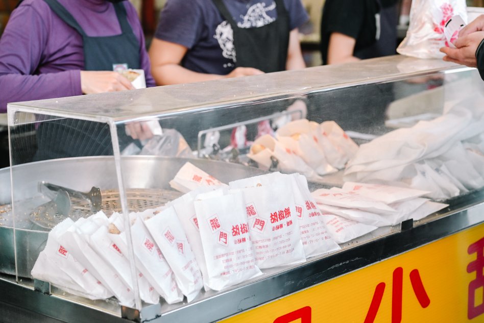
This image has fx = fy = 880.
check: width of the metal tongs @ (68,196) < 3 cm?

no

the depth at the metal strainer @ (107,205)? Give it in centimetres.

Its depth is about 191.3 cm.

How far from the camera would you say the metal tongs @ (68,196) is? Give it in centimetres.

The camera is 195.7 cm from the metal tongs @ (68,196).

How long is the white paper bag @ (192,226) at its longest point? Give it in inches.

About 8.0 in.

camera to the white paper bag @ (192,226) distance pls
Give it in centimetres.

Estimated at 182.0 cm.

